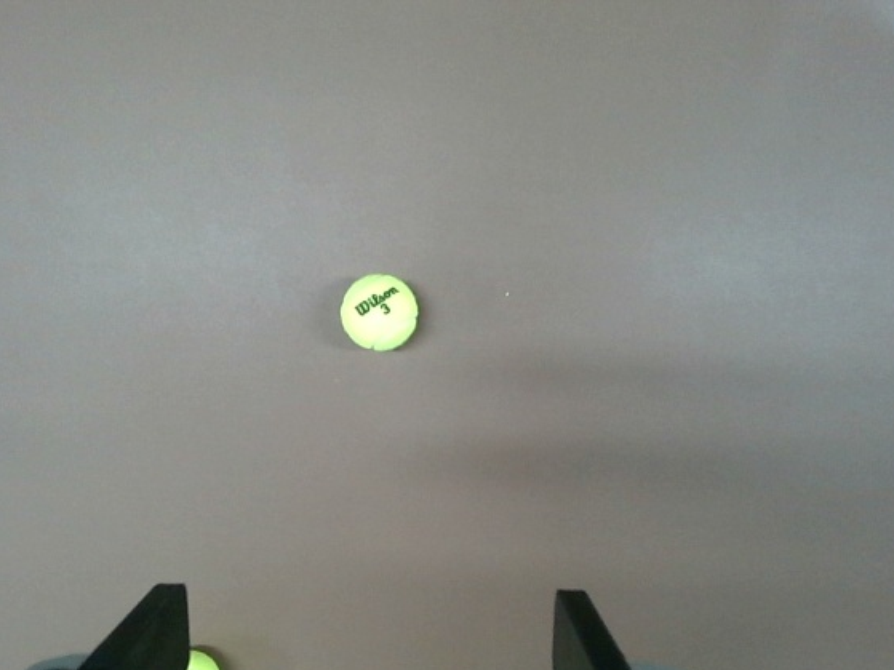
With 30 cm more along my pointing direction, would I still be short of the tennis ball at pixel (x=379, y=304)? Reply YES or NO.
YES
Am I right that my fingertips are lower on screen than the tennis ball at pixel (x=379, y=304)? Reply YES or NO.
YES
